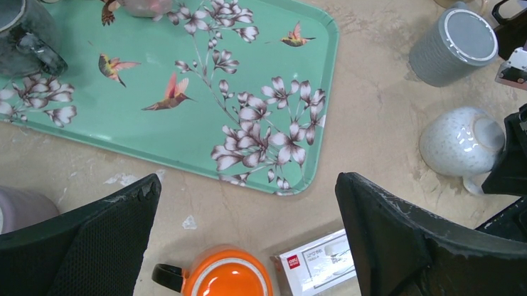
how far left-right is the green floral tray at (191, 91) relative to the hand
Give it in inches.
Estimate: 3.9 inches to the left.
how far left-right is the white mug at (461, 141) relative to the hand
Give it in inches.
Estimate: 10.3 inches to the right.
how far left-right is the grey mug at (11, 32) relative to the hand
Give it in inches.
Estimate: 10.0 inches to the left.
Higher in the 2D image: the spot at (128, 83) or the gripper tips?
The spot at (128, 83) is higher in the 2D image.
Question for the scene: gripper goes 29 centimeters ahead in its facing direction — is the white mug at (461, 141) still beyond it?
Nope.
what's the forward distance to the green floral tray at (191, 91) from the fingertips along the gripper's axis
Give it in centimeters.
23.5 centimeters more.
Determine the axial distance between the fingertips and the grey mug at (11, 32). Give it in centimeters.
19.6 centimeters forward.
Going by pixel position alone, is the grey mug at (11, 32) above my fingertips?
Yep.
